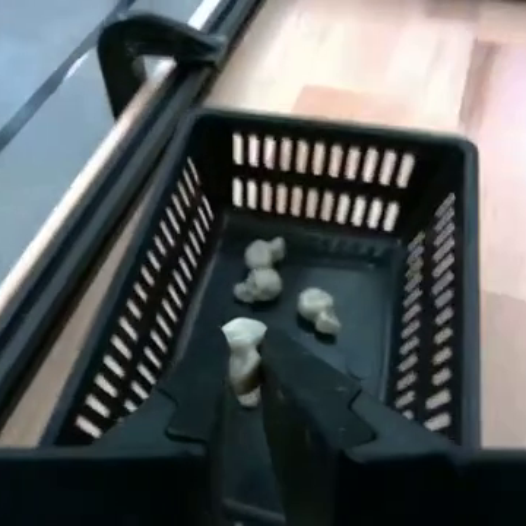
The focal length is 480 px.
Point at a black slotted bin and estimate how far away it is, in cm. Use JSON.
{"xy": [361, 190], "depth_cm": 19.9}
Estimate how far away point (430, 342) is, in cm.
15.5
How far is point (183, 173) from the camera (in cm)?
19.2
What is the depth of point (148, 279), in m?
0.172
